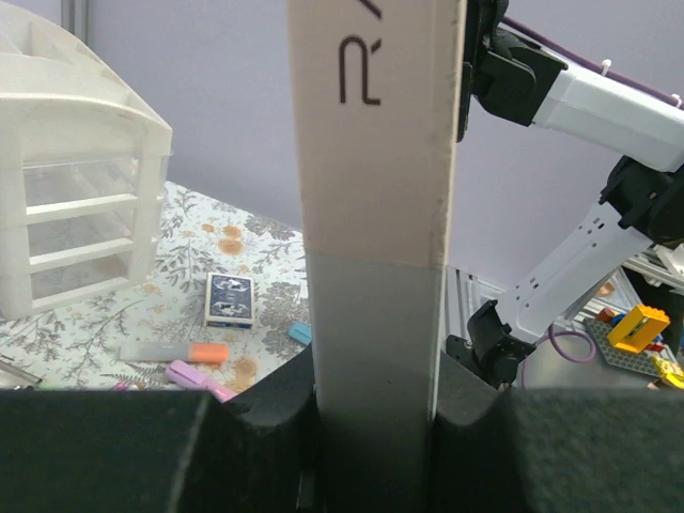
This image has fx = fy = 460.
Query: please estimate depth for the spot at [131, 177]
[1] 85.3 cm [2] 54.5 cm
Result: [2]
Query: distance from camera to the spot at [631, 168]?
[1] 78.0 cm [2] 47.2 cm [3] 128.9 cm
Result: [2]
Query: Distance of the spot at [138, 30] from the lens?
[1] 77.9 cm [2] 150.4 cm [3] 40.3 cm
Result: [1]
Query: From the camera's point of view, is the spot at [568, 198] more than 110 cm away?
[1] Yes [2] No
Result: [2]
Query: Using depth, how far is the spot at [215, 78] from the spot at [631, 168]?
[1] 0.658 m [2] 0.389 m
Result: [1]
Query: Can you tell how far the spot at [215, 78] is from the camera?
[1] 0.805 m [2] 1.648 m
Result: [1]
